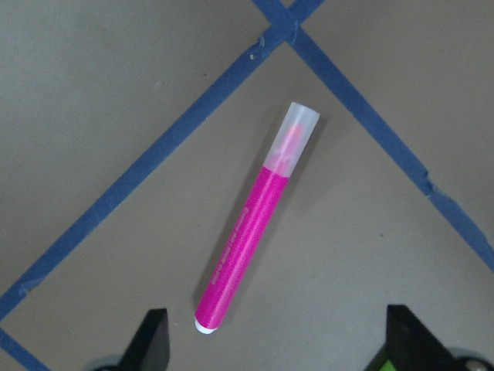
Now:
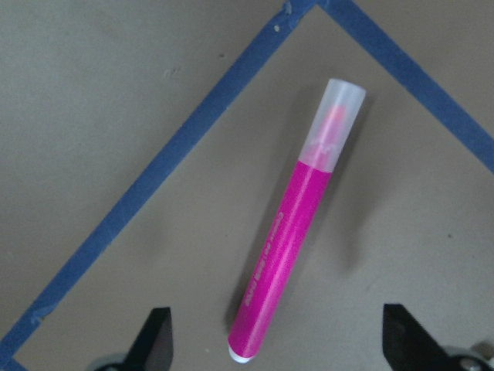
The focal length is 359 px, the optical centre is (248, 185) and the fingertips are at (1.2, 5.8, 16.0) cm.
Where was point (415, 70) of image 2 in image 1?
[360, 101]
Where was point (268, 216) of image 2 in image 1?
[235, 210]
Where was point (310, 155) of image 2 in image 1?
[272, 162]
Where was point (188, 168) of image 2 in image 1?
[170, 166]
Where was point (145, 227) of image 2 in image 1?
[129, 214]
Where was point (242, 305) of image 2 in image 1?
[208, 284]
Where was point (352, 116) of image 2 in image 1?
[308, 133]
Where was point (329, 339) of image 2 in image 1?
[281, 317]
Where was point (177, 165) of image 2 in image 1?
[161, 163]
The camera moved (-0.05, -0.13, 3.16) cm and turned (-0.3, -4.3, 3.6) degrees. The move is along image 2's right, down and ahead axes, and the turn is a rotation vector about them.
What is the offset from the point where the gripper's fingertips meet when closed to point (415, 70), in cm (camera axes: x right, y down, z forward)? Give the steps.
Same point in image 1: (360, 101)
Lens distortion: small
Corrected for the turn = (360, 101) rotated by (0.3, 4.3, -3.6) degrees = (385, 89)
Parallax in x = 385 - 415 = -30 px
Pixels from centre = 385 - 248 = 137 px
Depth = (focal length * move right - pixels from centre * move ahead) / parallax = (359 * (-0.05) - 137 * 3.16) / (-30) = (-17.95 - 432.92) / (-30) = -450.87 / (-30) = 15.0 cm
Right of the camera = (x - centre x) * depth / focal length = (415 - 248) * 15.0 / 359 = 7.0 cm
Down from the camera = (y - centre y) * depth / focal length = (70 - 185) * 15.0 / 359 = -4.8 cm
Offset = (right, down, depth) - fingertips = (7.0, -4.8, 15.0) - (1.2, 5.8, 16.0) = (5.8, -10.6, -1.0) cm
Between the fingers? no
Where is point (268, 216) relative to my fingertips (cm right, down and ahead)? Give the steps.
Same point in image 1: (235, 210)
Lens distortion: small
Corrected for the turn = (235, 210) rotated by (0.3, 4.3, -3.6) degrees = (263, 208)
Parallax in y = 208 - 216 = -8 px, too small to triangulate
Depth: about 16.4 cm
Right of the camera = (x - centre x) * depth / focal length = (268 - 248) * 16.4 / 359 = 0.9 cm
Down from the camera = (y - centre y) * depth / focal length = (216 - 185) * 16.4 / 359 = 1.4 cm
Offset = (right, down, depth) - fingertips = (0.9, 1.4, 16.4) - (1.2, 5.8, 16.0) = (-0.3, -4.4, 0.4) cm
Between the fingers? no
